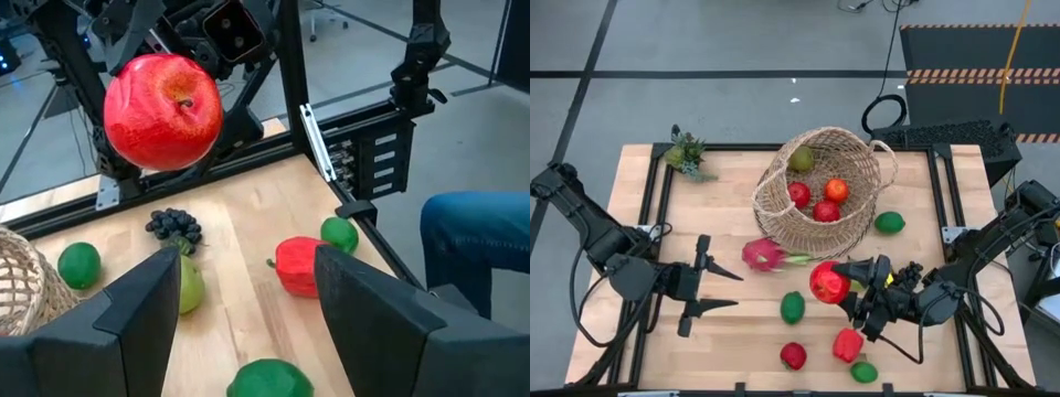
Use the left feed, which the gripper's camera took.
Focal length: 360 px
Q: How far off is the apple at column 163, row 111 from the hand's fingertips?
A: roughly 14.0 centimetres
